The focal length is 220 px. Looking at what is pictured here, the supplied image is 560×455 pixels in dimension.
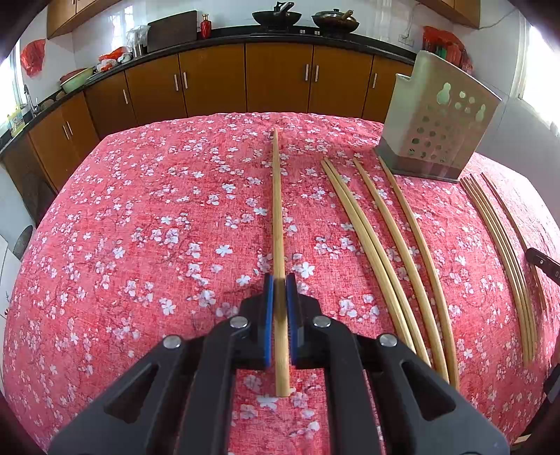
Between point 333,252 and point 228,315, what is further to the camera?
point 333,252

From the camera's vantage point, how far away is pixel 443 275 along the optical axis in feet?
0.44

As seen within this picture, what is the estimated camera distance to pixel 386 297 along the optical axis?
0.12m

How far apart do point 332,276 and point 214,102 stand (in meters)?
1.31

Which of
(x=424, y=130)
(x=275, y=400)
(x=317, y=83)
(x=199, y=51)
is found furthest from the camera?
(x=317, y=83)

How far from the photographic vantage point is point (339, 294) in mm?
127

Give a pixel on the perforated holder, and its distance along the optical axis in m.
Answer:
(437, 133), 0.166 m

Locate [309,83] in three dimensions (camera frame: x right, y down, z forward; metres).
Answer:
(0.181, -0.854, 1.051)

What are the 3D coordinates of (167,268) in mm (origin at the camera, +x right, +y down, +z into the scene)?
(-76, 28, 132)

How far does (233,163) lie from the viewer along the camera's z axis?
20.8 cm

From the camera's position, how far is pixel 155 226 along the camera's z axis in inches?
6.07

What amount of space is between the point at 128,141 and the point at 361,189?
0.33m

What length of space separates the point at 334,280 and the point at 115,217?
7.69 inches

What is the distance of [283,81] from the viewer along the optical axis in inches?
40.73

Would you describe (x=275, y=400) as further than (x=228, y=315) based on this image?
No

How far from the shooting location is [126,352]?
0.09 m

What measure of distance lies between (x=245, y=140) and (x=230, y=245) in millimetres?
147

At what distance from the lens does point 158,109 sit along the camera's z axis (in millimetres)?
1042
